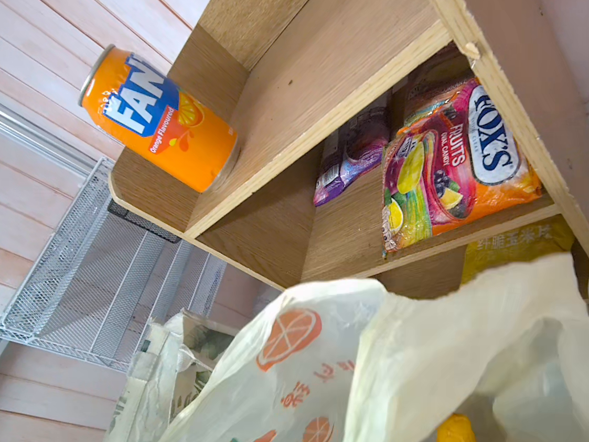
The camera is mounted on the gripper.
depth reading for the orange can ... 27.1 centimetres
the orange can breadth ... 5.9 centimetres
